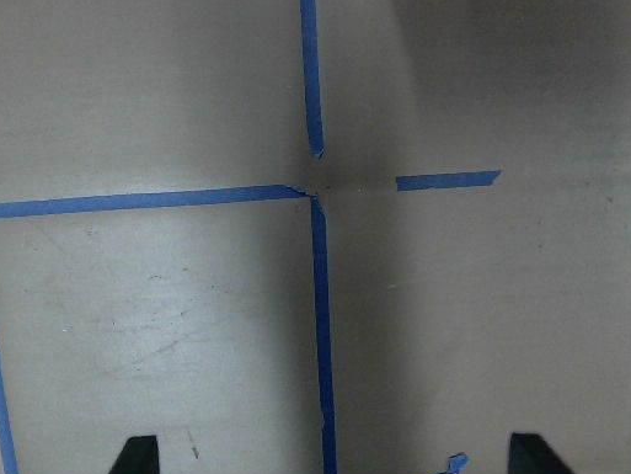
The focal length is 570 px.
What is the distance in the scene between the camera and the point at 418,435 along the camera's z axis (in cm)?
45.1

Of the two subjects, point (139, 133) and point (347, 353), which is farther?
point (347, 353)

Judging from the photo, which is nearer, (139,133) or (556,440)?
(139,133)

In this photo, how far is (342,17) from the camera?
382 mm

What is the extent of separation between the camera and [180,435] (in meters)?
0.432

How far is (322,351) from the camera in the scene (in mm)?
429

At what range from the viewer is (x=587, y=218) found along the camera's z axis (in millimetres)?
427

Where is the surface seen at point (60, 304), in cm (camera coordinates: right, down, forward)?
(-18.3, 4.9, 40.3)

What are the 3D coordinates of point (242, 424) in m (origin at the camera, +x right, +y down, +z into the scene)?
(-0.056, 0.143, 0.435)

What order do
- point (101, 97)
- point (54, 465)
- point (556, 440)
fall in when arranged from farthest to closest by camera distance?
1. point (556, 440)
2. point (54, 465)
3. point (101, 97)

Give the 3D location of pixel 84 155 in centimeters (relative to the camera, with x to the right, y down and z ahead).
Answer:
(-15.8, -5.6, 38.4)

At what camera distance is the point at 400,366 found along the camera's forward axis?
43.7 centimetres

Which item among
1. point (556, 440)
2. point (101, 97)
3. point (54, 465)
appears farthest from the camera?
point (556, 440)

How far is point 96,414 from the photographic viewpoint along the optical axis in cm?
42.2

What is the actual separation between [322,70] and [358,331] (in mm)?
190

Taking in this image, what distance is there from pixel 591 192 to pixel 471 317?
0.409ft

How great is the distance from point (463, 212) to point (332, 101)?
12.3 centimetres

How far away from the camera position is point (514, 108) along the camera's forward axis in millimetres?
405

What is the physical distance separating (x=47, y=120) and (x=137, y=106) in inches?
2.40

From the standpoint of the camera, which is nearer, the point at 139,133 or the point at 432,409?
the point at 139,133

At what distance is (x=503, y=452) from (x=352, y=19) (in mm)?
350

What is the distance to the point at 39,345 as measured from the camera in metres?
0.407

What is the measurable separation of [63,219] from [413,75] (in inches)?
10.33
